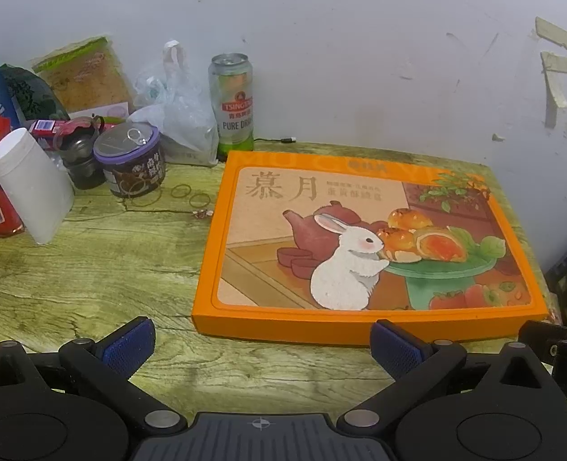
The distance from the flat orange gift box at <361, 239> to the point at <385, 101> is two hundred ninety millimetres.
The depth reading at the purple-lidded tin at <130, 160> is four hundred thirty-two millimetres.
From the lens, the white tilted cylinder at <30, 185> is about three hundred fifty-five millimetres away.
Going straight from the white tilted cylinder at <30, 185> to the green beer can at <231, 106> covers three hundred twelve millimetres.
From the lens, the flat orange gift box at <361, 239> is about three hundred sixty-seven millimetres away.
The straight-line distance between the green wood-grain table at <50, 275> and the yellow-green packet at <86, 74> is three hundred fifty-seven millimetres.
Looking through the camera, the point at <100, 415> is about fifty-five millimetres away.
